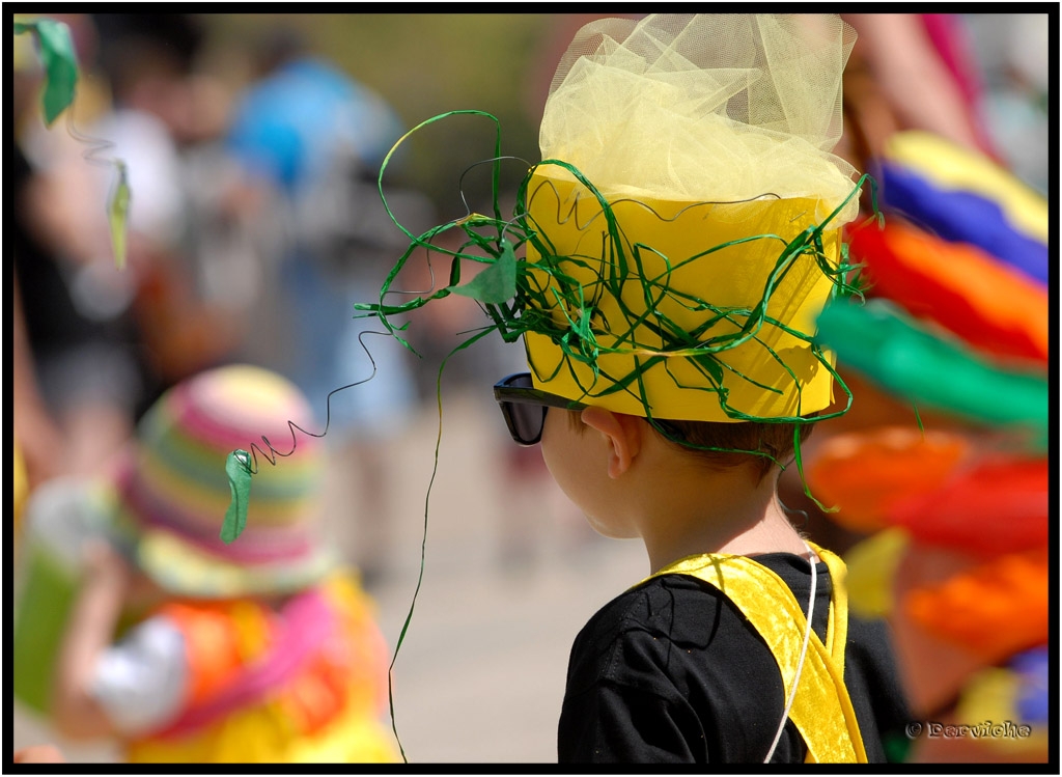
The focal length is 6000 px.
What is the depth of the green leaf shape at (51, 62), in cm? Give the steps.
Edge pixels: (18, 17), (54, 123)
Real span: about 7.1 cm
Span in the image = sqrt((54 - 18)^2 + (123 - 17)^2) = 112 px
Distance = focal length * real span / span in the image = 6000 * 7.1 / 112 = 380.4 cm
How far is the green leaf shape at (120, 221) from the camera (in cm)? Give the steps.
Edge pixels: (122, 163), (115, 266)
Real span: about 6.6 cm
Span in the image = sqrt((122 - 115)^2 + (266 - 163)^2) = 103 px
Distance = focal length * real span / span in the image = 6000 * 6.6 / 103 = 384.5 cm
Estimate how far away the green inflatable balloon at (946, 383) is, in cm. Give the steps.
Edge pixels: (817, 315), (1047, 423)
Real span: about 15.0 cm
Span in the image = sqrt((1047 - 817)^2 + (423 - 315)^2) = 254 px
Distance = focal length * real span / span in the image = 6000 * 15.0 / 254 = 354.3 cm
